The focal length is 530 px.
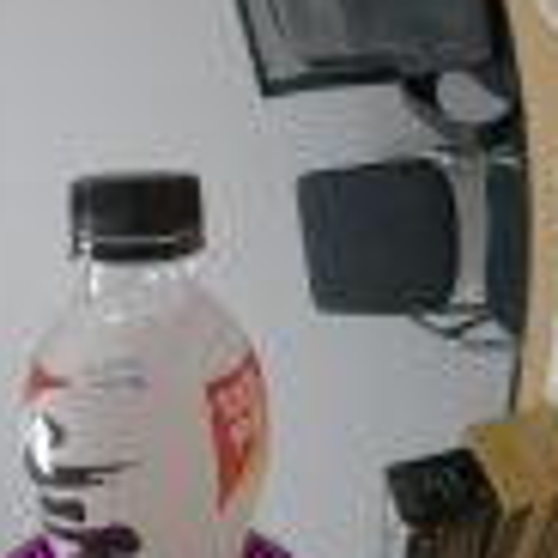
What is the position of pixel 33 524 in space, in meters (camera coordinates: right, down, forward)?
(-0.953, 0.993, 1.806)

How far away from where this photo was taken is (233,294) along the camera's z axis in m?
1.574

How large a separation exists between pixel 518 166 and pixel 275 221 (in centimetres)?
72.8

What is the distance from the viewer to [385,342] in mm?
1677

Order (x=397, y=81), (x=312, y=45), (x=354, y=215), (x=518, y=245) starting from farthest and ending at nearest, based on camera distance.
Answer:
(x=354, y=215)
(x=518, y=245)
(x=397, y=81)
(x=312, y=45)

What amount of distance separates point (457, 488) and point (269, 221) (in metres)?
1.225

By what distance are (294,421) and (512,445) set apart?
1425mm

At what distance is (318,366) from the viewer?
66.24 inches

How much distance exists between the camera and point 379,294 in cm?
132.6

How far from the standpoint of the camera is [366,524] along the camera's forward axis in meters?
1.936

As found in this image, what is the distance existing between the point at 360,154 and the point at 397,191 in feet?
0.988

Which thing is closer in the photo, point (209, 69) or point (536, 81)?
point (536, 81)

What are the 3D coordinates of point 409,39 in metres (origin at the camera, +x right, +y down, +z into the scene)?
(0.250, -0.419, 0.852)

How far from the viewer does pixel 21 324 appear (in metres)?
1.530

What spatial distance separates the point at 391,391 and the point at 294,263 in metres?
0.563

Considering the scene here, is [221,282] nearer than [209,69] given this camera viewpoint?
No

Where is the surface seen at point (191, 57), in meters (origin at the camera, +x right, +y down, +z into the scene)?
(-0.210, -0.604, 1.342)

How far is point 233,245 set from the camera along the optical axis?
152.5 cm

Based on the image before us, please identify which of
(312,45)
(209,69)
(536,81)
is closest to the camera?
(536,81)

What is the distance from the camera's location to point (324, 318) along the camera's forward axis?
5.349 feet

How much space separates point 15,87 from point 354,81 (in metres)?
0.938

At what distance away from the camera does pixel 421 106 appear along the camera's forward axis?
932mm

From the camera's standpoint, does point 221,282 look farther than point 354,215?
Yes
